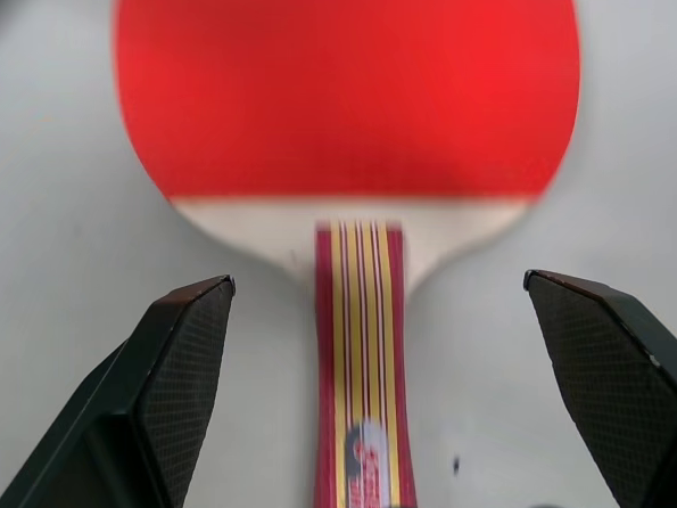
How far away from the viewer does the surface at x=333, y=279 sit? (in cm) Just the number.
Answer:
13
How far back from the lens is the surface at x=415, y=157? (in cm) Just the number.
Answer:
14
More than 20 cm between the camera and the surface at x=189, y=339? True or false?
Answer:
false
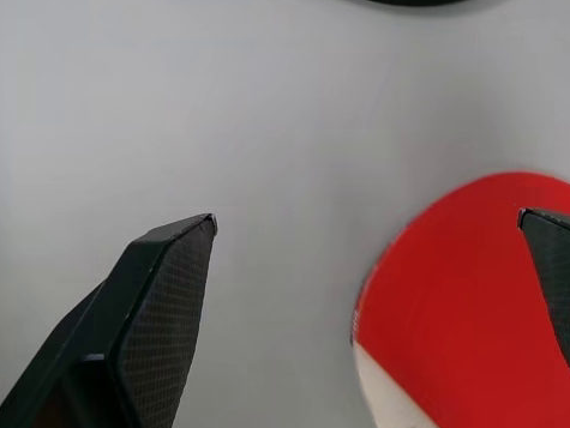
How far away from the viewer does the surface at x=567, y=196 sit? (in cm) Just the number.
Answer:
23
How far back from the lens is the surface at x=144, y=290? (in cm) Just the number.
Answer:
7
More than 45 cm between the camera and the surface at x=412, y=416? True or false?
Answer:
false
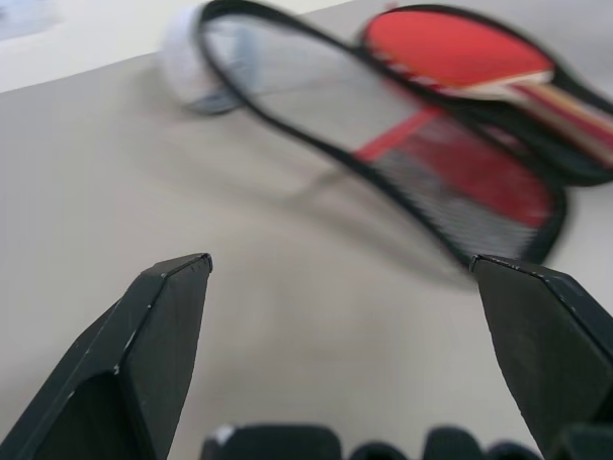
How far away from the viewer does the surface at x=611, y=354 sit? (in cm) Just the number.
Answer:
6
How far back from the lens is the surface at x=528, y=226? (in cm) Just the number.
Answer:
19
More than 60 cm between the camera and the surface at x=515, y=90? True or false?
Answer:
false
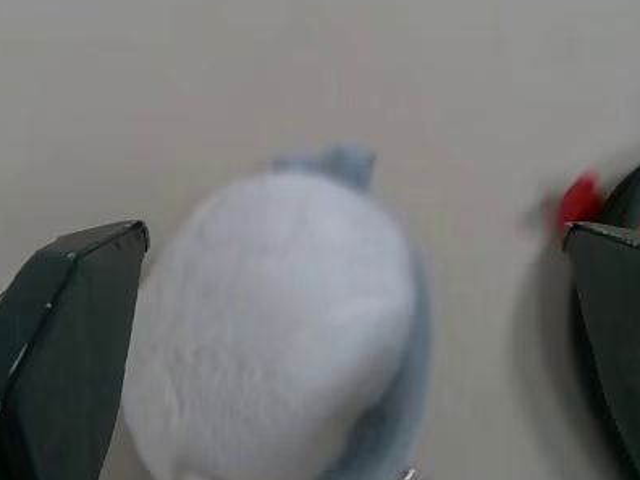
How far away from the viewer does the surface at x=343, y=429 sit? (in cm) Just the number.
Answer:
13
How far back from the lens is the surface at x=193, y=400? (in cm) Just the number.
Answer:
12
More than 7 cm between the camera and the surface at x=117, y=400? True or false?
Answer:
true
